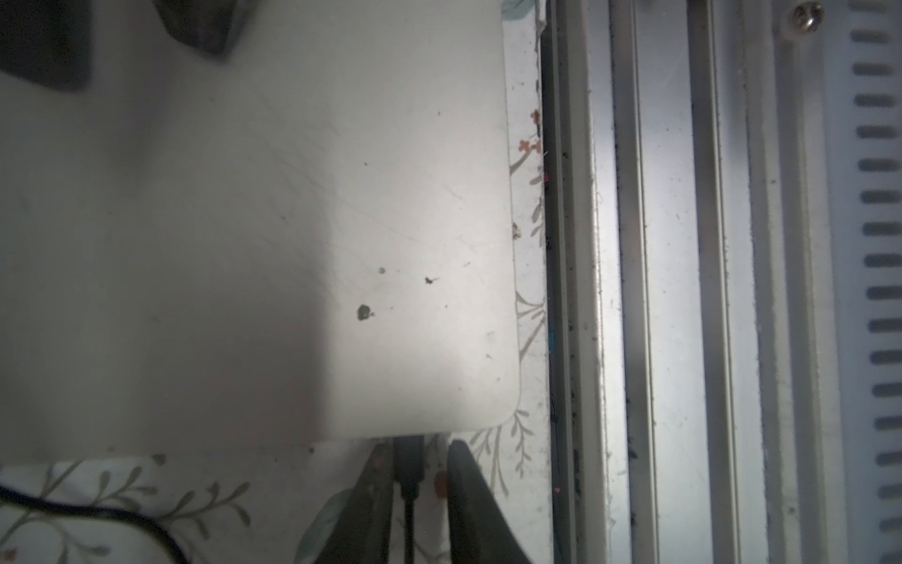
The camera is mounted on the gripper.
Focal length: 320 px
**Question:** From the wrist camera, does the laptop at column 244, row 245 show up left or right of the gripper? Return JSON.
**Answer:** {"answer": "left"}

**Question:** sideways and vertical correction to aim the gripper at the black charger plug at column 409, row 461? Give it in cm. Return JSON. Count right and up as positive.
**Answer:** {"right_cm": -0.6, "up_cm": -0.2}

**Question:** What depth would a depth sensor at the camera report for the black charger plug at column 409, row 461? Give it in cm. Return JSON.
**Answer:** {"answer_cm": 9.6}

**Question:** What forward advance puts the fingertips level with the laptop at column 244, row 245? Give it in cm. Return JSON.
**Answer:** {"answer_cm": 2.2}

